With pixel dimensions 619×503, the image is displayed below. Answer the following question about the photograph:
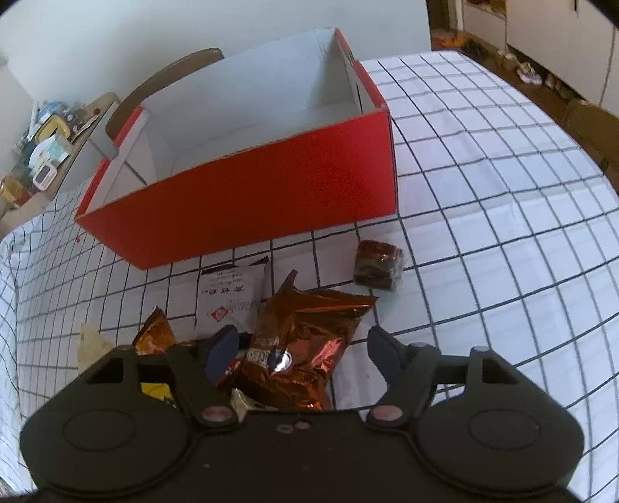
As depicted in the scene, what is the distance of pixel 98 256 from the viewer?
34.6cm

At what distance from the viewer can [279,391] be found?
152mm

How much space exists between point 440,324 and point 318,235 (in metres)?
0.126

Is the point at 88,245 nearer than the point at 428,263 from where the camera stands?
No

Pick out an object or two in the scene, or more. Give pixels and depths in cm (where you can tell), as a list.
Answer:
- wooden chair (166, 77): 70.6 cm
- empty red box (251, 201): 20.6 cm
- dark wrapped cube (377, 265): 19.3 cm
- cluttered side table (46, 139)
- copper-brown foil packet (305, 340): 16.1 cm
- white sachet (228, 298): 22.4 cm

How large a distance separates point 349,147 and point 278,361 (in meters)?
0.134

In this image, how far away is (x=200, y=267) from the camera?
0.272 m

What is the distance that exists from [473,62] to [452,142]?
0.251m

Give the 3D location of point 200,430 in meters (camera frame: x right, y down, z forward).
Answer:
(-0.022, 0.036, 0.051)

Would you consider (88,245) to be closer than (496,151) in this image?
No

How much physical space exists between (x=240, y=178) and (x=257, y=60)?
21.6cm

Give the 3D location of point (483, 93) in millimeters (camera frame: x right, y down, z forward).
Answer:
(245, -233, 286)

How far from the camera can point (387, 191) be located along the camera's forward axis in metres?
0.209

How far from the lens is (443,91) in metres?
0.304

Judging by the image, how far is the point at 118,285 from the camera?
30.1cm

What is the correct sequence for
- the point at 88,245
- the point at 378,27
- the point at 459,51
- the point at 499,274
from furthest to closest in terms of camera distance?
1. the point at 459,51
2. the point at 378,27
3. the point at 88,245
4. the point at 499,274

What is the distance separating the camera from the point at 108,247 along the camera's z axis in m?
0.245

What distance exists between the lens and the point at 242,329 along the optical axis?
21.0 centimetres
